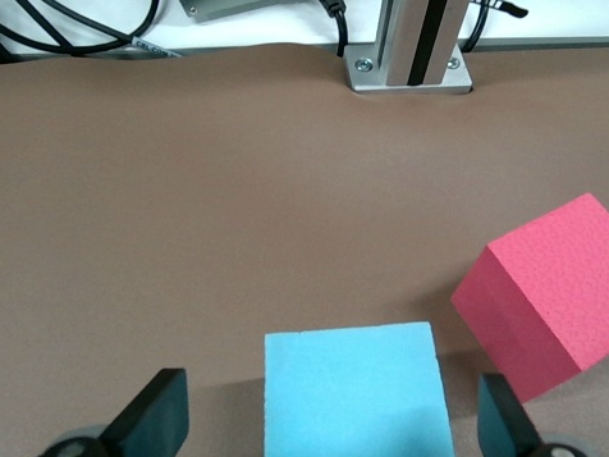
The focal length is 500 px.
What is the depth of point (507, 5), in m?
0.31
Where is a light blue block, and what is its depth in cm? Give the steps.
Location: (356, 416)
Edge pixels: (265, 427), (446, 413)
Size in pixels = √((446 - 265)² + (427 - 413)²) = 182 px
Actual size ≈ 6.0 cm
Depth = focal length · actual size / size in pixels = 500 · 6.0 / 182 = 16.5 cm
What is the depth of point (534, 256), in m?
0.20
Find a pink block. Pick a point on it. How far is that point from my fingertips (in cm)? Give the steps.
Where the fingertips would meet: at (333, 397), depth ≈ 16.4 cm
Pink block: at (563, 288), depth ≈ 19.7 cm
Ahead = object depth - fingertip depth = 19.7 - 16.4 = 3.3 cm
Right of the fingertips ≈ 9.0 cm
Down from the fingertips ≈ -3.1 cm
Distance = √(ahead² + right² + down²) = √(3.3² + 9.0² + (-3.1)²) = 10.1 cm
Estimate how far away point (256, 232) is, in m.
0.26
